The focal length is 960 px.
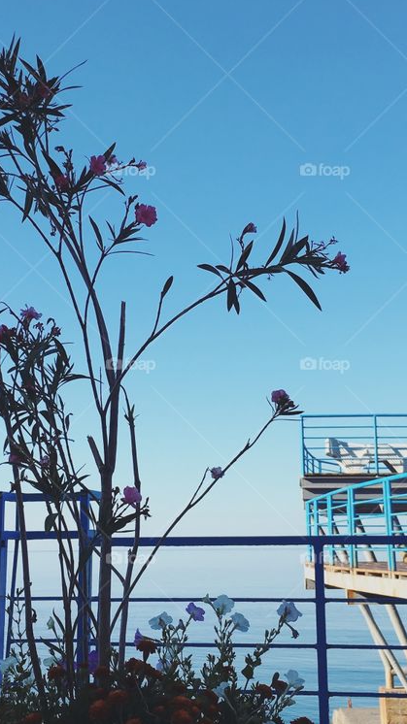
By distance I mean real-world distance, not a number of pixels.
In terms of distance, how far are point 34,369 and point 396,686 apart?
17808 millimetres

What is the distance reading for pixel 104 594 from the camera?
8.75ft

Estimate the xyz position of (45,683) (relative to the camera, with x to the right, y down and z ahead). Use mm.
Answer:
(-428, 866, 2647)

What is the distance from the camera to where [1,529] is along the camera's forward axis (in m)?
4.58

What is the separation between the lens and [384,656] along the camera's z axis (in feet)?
56.7

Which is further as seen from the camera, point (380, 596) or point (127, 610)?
point (380, 596)

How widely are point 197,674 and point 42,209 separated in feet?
4.70

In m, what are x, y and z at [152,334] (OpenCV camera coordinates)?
(-0.14, -0.08, 2.70)

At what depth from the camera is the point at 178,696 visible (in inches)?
92.8

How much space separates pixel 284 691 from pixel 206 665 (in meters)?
0.24

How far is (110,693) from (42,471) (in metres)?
0.69

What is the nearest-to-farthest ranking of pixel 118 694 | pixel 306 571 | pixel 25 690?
pixel 118 694 → pixel 25 690 → pixel 306 571

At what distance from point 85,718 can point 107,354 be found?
0.97 m

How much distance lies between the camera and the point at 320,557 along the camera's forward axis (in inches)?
174

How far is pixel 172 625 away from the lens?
9.38ft

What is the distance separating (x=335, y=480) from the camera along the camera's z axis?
680 inches

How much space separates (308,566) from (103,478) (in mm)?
14278

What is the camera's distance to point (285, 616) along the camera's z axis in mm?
2823

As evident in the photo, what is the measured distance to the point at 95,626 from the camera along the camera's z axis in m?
2.75

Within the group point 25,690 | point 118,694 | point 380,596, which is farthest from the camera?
point 380,596

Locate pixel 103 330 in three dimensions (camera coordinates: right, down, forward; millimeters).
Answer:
(-285, -91, 2741)

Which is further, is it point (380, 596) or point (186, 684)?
point (380, 596)

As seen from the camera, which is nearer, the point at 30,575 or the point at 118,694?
the point at 118,694
